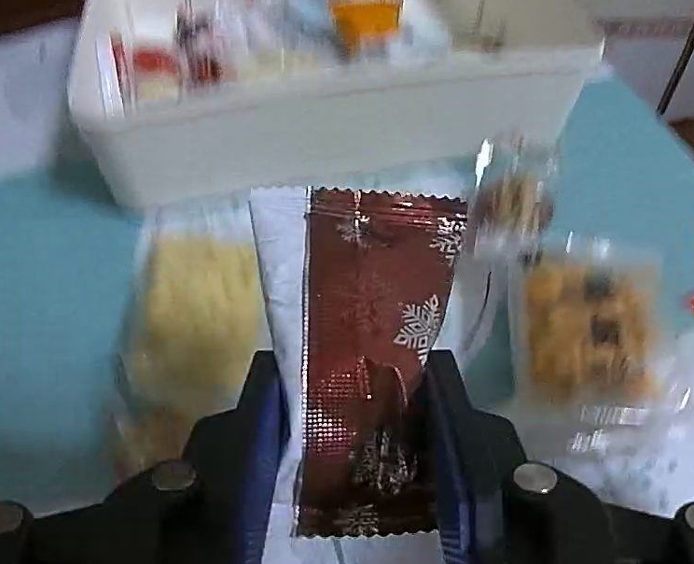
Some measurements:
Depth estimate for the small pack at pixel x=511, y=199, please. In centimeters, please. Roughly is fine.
30cm

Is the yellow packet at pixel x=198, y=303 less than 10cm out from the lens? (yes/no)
no

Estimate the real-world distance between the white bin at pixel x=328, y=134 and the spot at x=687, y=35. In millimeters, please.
1332mm

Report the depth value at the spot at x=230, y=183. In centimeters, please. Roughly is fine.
31cm

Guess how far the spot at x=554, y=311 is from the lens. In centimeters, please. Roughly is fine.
25cm

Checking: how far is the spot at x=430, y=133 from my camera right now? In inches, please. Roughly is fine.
13in

